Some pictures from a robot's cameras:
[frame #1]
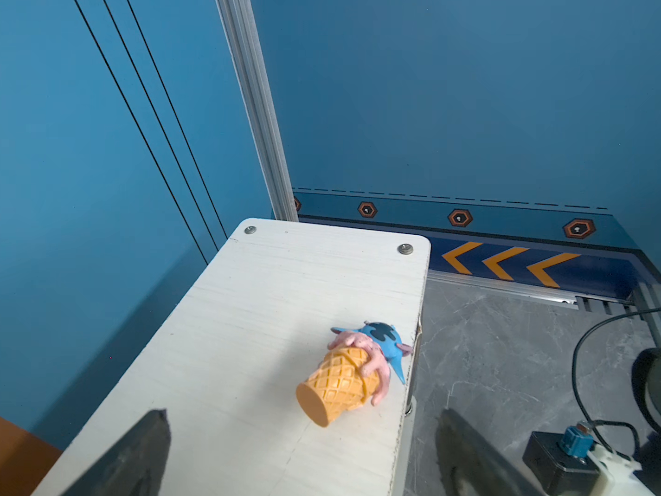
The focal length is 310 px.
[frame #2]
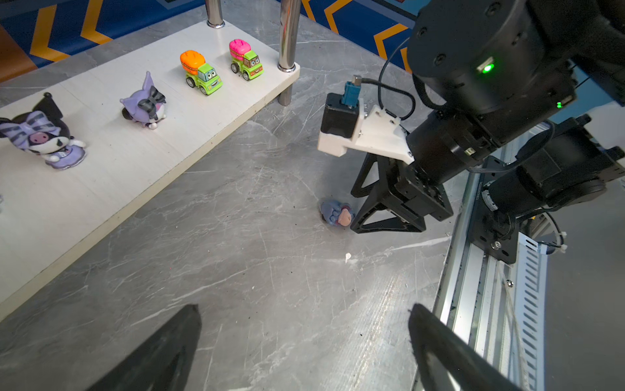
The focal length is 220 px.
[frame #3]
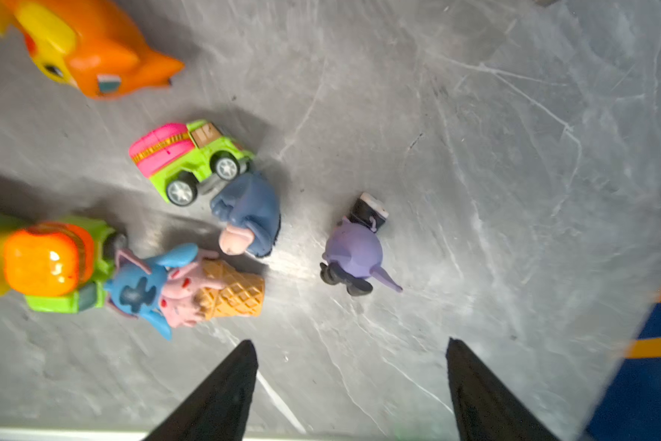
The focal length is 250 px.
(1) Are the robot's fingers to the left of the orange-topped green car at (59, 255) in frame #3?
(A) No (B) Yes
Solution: (A) No
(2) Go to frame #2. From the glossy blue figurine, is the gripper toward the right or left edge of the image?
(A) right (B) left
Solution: (B) left
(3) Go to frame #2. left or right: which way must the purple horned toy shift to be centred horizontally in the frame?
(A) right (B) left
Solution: (A) right
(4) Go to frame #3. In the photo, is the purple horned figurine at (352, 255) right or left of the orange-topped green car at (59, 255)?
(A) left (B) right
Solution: (B) right
